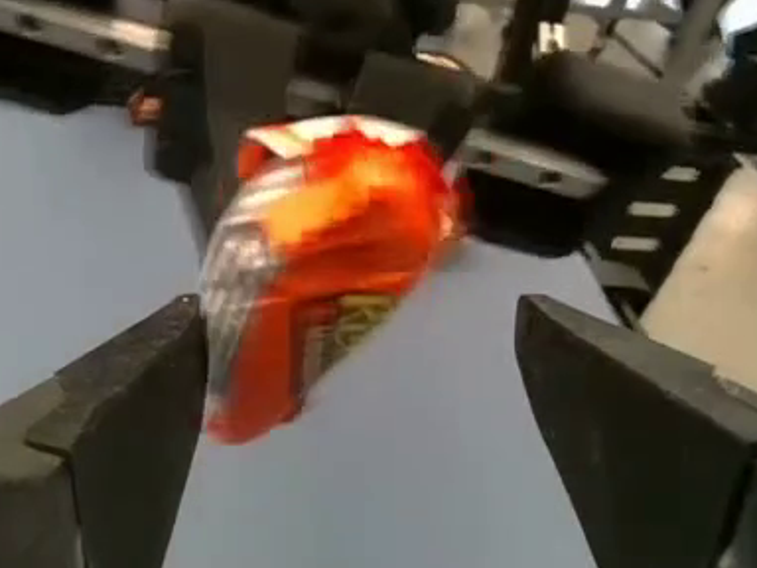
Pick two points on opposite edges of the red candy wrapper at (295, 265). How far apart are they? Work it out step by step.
Actual size: about 2.8 cm
Opposite edges: (230, 208), (371, 332)
Apparent size = sqrt((371 - 230)^2 + (332 - 208)^2) = 188 px
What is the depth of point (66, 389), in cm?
7.2
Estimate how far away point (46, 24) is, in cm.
15.2
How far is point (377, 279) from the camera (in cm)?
9.2
